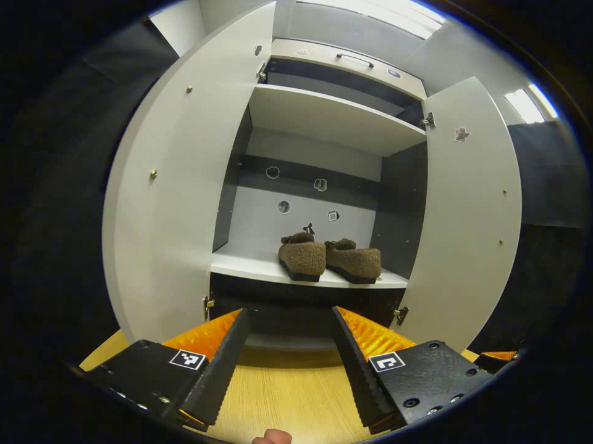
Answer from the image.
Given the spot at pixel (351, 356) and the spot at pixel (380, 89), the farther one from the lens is the spot at pixel (380, 89).
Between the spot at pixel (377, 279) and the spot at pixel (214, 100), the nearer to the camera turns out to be the spot at pixel (214, 100).
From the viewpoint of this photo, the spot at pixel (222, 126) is 25 centimeters away.
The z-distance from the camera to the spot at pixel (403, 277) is 43 centimeters.
